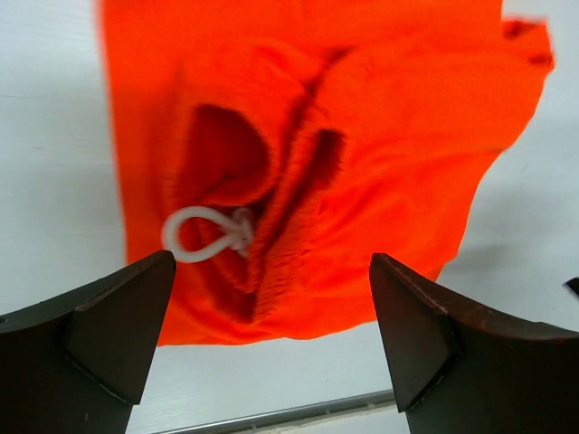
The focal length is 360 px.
Question: Which of pixel <85, 137> and pixel <118, 358> is at the greater distance from the camera? Use a full sentence.
Answer: Of the two, pixel <85, 137> and pixel <118, 358>, the farther is pixel <85, 137>.

Question: Which of pixel <491, 242> and pixel <467, 353> is at the greater distance from the camera? Use a full sentence.
Answer: Of the two, pixel <491, 242> and pixel <467, 353>, the farther is pixel <491, 242>.

Question: Which of pixel <39, 130> and pixel <175, 413> is at the greater distance from the camera? Use a full sentence.
Answer: Of the two, pixel <39, 130> and pixel <175, 413>, the farther is pixel <175, 413>.

Question: Compute the norm of the vector from pixel <85, 137> to pixel <491, 242>. Use a full sentence.
Answer: In the real scene, pixel <85, 137> and pixel <491, 242> are separated by 37.7 cm, point to point.

Question: What distance separates pixel <39, 130> from pixel <93, 108>? Use a full sentence.
Answer: The segment joining pixel <39, 130> and pixel <93, 108> has a length of 3.3 cm.

Question: How far into the scene is pixel <93, 108>, counting from the camera? Use a full sentence.
Answer: Seen from the camera, pixel <93, 108> lies at a depth of 20.7 cm.

